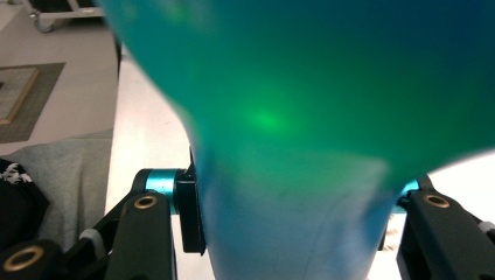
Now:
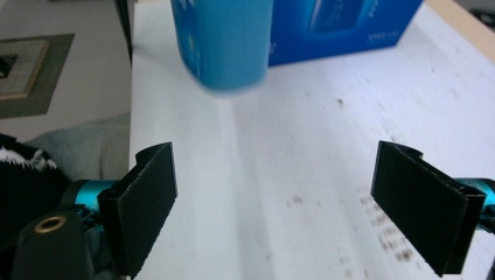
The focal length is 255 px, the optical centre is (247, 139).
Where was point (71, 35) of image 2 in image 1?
[62, 64]
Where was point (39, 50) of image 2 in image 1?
[27, 78]
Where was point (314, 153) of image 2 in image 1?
hidden
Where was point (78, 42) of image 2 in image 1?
[69, 70]
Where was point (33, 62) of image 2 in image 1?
[19, 89]
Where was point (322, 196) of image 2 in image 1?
hidden
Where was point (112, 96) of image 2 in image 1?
[99, 122]
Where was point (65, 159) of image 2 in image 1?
[42, 173]
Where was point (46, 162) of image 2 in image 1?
[19, 176]
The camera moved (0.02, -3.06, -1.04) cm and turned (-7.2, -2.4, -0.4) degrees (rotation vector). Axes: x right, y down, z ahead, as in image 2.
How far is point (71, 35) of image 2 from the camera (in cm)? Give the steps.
Match in image 1: (62, 64)
Lens distortion: small
Corrected for the turn = (62, 64) rotated by (7.2, 2.4, 0.4) degrees = (70, 29)
Shift in y = 29 - 35 = -6 px, too small to triangulate
Depth ≈ 155.0 cm
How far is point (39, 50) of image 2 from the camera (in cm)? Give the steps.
Match in image 1: (27, 78)
Lens distortion: small
Corrected for the turn = (27, 78) rotated by (7.2, 2.4, 0.4) degrees = (38, 44)
Shift in y = 44 - 50 = -6 px, too small to triangulate
Depth ≈ 145.7 cm
